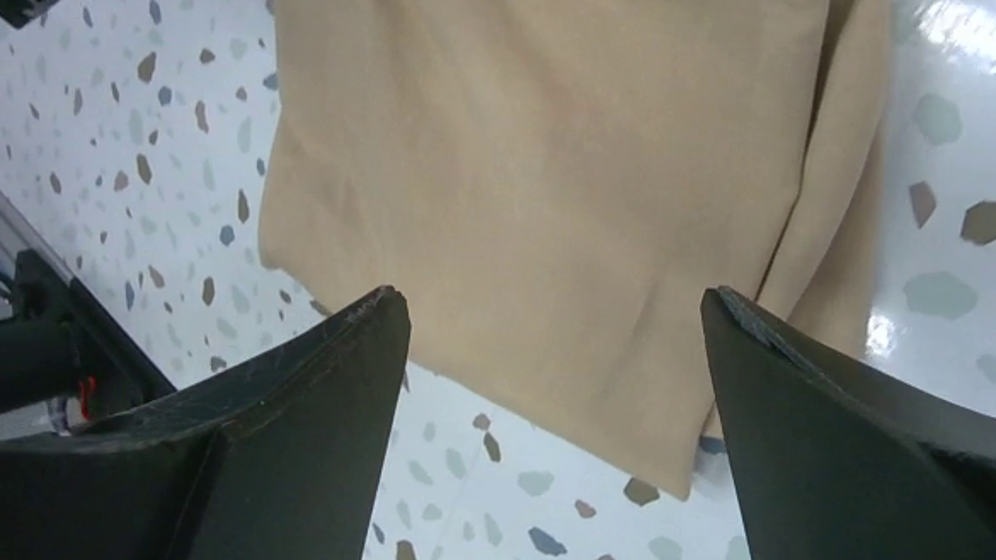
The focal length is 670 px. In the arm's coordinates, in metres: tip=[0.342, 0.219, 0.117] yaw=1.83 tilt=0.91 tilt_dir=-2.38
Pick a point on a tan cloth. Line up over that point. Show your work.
Tan cloth: at (584, 63)
Going straight down, the gripper lands at: (698, 247)
Error right in the image: about -0.042 m
Error up in the image: about 0.064 m
Image right, in the arm's axes = (cos(yaw), sin(yaw)) = (cos(1.83), sin(1.83)) = (-0.256, 0.967)
Image up, in the arm's axes = (-sin(yaw), cos(yaw)) = (-0.967, -0.256)
Move = error right * image right + error up * image up = -0.042 * (-0.256, 0.967) + 0.064 * (-0.967, -0.256) = (-0.051, -0.057) m
Goal = tip + move = (0.342, 0.219) + (-0.051, -0.057) = (0.291, 0.162) m
Length of the move = sqrt((-0.051)^2 + (-0.057)^2) = 0.076 m
Lined up to begin with (within 0.02 m)? 0.076 >= 0.02, so no
